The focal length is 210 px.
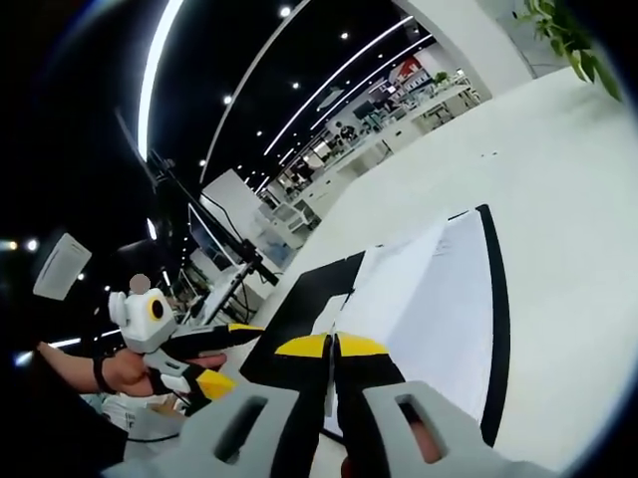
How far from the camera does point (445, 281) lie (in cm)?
20.5

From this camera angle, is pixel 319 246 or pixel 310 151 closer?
pixel 319 246

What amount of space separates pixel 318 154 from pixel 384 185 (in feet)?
16.495

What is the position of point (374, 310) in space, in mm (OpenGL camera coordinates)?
(60, -85, -256)

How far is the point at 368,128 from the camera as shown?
4898mm

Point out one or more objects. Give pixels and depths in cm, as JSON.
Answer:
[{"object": "page", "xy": [450, 298], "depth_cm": 18.4}]

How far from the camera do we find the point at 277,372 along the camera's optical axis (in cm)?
6.6

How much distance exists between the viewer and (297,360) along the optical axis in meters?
0.077

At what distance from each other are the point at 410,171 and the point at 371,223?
0.785 ft

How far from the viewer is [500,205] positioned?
21.4 cm

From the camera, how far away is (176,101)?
5.841 feet

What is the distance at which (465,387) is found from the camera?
0.102m

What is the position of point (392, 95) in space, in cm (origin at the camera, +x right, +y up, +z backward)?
(148.2, 340.5, -376.7)

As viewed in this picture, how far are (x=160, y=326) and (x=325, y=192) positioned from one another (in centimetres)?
267.7

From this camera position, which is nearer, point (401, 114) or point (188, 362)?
point (188, 362)

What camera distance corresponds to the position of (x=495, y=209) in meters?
0.217

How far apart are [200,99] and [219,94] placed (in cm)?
31.2

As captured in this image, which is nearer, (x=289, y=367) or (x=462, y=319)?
(x=289, y=367)
